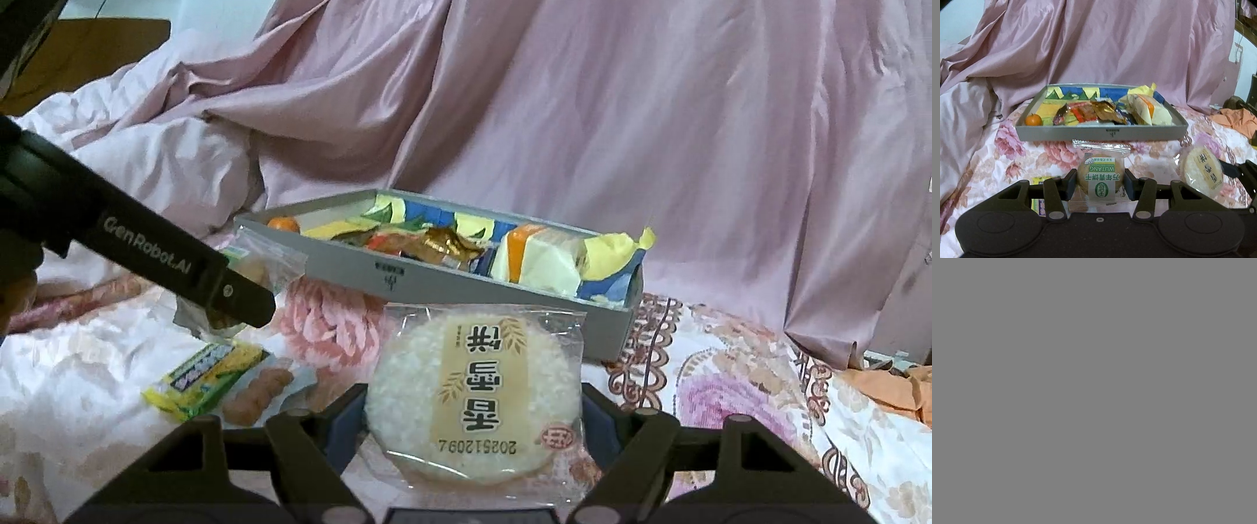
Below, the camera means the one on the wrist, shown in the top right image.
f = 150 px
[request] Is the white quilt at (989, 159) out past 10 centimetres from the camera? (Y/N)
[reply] Y
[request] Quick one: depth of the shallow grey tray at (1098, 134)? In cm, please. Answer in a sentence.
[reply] Relative to the camera, the shallow grey tray at (1098, 134) sits at a depth of 26.3 centimetres.
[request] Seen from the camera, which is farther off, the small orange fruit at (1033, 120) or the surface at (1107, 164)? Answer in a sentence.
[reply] Of the small orange fruit at (1033, 120) and the surface at (1107, 164), the one farther from the camera is the small orange fruit at (1033, 120).
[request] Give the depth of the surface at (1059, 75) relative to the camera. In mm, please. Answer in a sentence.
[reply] The z-distance from the camera to the surface at (1059, 75) is 514 millimetres.
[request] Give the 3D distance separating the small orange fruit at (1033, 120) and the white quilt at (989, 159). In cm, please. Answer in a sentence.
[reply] Between the small orange fruit at (1033, 120) and the white quilt at (989, 159), the distance is 17.6 centimetres.
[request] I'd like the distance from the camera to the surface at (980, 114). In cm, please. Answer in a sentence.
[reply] The estimated depth of the surface at (980, 114) from the camera is 30.4 centimetres.
